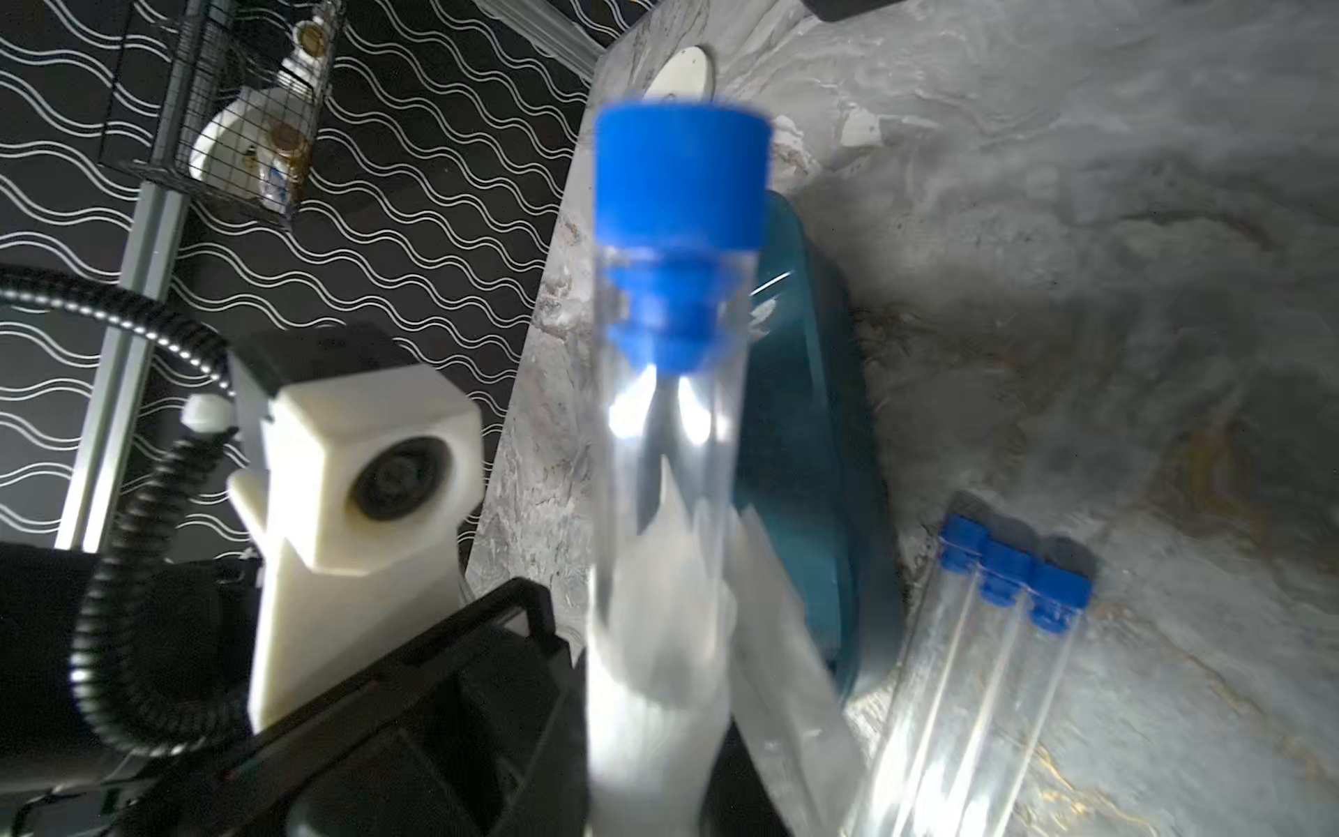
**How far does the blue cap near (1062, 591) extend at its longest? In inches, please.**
It comes to about 0.8 in.

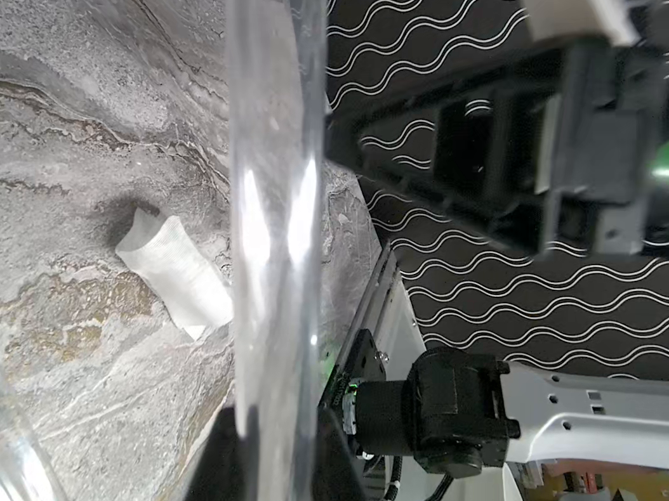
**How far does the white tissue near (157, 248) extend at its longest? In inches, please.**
It comes to about 3.7 in.

